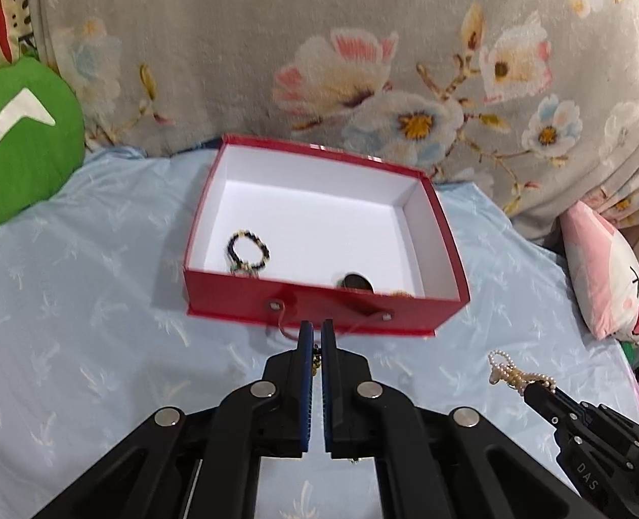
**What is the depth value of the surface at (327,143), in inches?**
It's roughly 21.9 inches from the lens.

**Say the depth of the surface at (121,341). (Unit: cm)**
Maybe 29.0 centimetres.

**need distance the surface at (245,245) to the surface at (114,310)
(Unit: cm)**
It's about 19.8 centimetres.

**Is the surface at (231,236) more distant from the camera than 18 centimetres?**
Yes

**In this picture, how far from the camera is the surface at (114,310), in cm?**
31.2 centimetres.

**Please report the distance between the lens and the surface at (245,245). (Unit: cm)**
Close to 42.1 centimetres.

